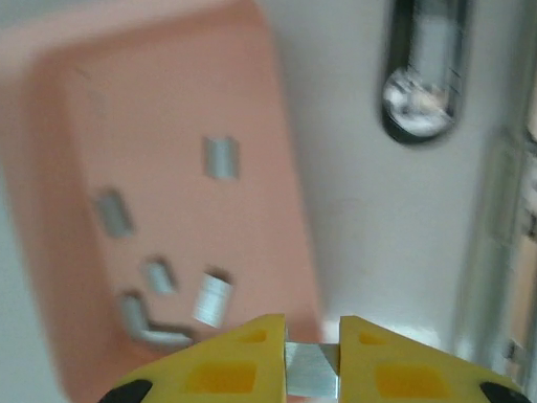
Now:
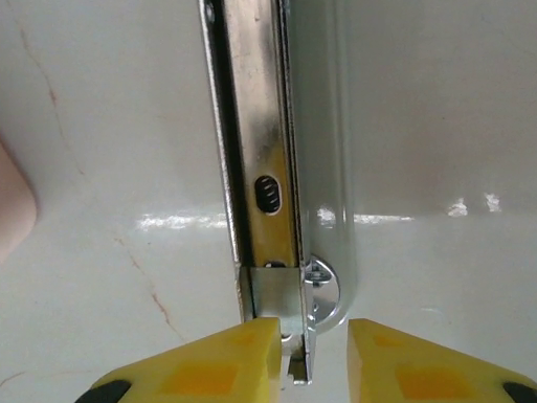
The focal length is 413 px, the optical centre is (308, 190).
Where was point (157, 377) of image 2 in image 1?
on the gripper
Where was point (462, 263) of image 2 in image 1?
out of view
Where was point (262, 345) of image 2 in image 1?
on the gripper
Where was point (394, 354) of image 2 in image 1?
on the gripper
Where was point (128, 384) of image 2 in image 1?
on the gripper
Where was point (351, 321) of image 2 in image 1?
on the gripper
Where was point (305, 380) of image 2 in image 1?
out of view
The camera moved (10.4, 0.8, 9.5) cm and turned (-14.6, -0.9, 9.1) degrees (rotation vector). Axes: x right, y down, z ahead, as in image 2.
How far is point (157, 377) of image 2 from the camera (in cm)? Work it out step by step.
Same point in image 1: it moves with the camera, so can't triangulate
Depth by eye ≈ 6.5 cm
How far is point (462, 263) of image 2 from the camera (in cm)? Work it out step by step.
Same point in image 1: out of view, so can't triangulate
Depth by eye ≈ 12.2 cm
